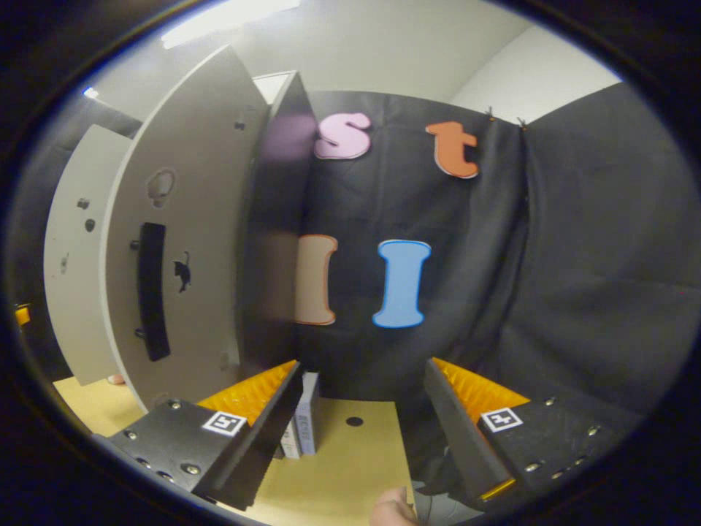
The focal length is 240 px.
The spot at (374, 366) has a depth from the camera of 742 mm.
The spot at (339, 153) lies at roughly 698 mm from the camera.
The actual distance between the spot at (374, 366) and the spot at (496, 263) is close to 584 mm.
The estimated depth of the spot at (496, 263) from the camera is 677 mm.
Measured from the camera, the farther of the spot at (197, 121) and the spot at (412, 98) is the spot at (412, 98).
The z-distance from the camera to the spot at (381, 158) is 696 mm.
